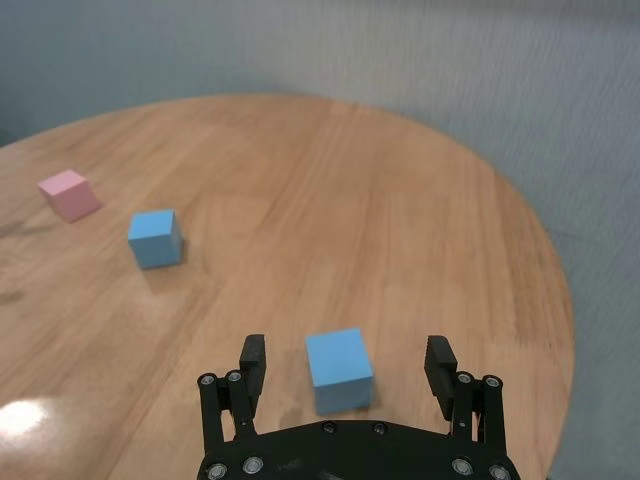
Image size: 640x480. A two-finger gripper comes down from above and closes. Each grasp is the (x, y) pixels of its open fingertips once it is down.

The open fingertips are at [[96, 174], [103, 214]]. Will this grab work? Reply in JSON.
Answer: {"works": false, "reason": "slips"}

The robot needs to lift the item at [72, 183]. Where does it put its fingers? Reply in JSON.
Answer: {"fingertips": [[36, 222], [108, 189]]}

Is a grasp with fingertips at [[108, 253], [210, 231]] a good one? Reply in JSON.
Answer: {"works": true}

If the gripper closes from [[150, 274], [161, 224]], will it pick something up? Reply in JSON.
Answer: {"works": true}

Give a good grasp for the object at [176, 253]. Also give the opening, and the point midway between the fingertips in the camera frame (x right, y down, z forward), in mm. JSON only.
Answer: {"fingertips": [[125, 252], [195, 241]], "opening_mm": 53, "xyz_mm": [-123, 4, 305]}

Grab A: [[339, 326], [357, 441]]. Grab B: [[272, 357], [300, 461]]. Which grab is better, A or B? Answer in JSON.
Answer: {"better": "A", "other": "misses"}

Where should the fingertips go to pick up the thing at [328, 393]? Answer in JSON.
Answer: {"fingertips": [[290, 387], [384, 370]]}

